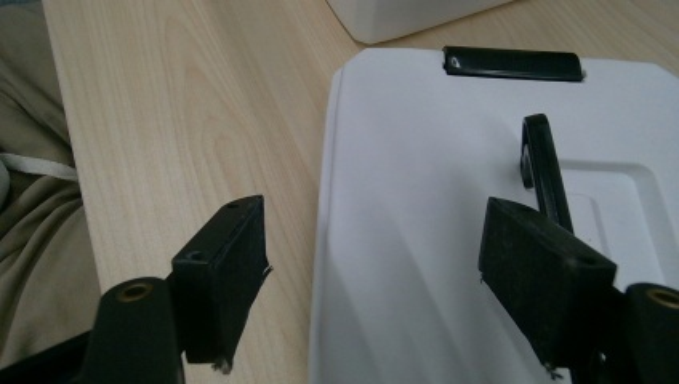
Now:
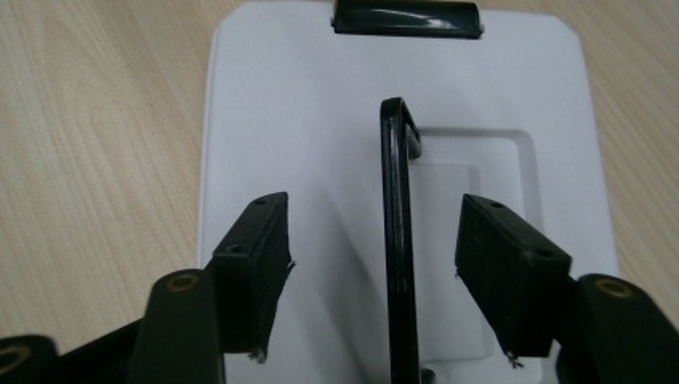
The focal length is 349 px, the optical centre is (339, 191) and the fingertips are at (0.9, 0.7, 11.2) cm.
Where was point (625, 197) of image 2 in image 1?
out of view
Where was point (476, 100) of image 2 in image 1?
[587, 135]
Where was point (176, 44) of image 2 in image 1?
[293, 87]
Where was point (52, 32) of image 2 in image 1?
[190, 77]
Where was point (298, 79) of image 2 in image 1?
[415, 113]
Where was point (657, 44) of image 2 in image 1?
out of view
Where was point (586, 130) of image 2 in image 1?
out of view
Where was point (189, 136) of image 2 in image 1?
[301, 166]
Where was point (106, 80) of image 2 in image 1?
[231, 115]
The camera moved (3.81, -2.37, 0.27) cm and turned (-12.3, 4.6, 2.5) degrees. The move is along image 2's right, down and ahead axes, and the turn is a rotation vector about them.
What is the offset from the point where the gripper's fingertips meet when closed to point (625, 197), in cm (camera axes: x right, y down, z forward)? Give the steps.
Match in image 1: out of view, so can't triangulate
Estimated depth ≈ 18.6 cm
Right of the camera ≈ 15.4 cm
Down from the camera ≈ 0.3 cm
Offset = (right, down, depth) - fingertips = (15.4, 0.3, 18.6) - (0.9, 0.7, 11.2) = (14.5, -0.4, 7.4) cm
Between the fingers? no
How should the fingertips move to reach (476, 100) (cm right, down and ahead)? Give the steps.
Match in image 1: (587, 135)
Lens distortion: small
With the camera's turn undone = (587, 135) rotated by (12.3, -4.6, -2.5) degrees = (556, 49)
Parallax in x = 556 - 476 = 80 px
Pixels from centre = 556 - 339 = 217 px
Depth = (focal length * move right - pixels from centre * move ahead) / parallax = (349 * 3.81 - 217 * 0.27) / 80 = (1329.69 - 58.59) / 80 = 1271.1 / 80 = 15.9 cm
Right of the camera = (x - centre x) * depth / focal length = (476 - 339) * 15.9 / 349 = 6.2 cm
Down from the camera = (y - centre y) * depth / focal length = (100 - 191) * 15.9 / 349 = -4.1 cm
Offset = (right, down, depth) - fingertips = (6.2, -4.1, 15.9) - (0.9, 0.7, 11.2) = (5.3, -4.8, 4.7) cm
Between the fingers? no
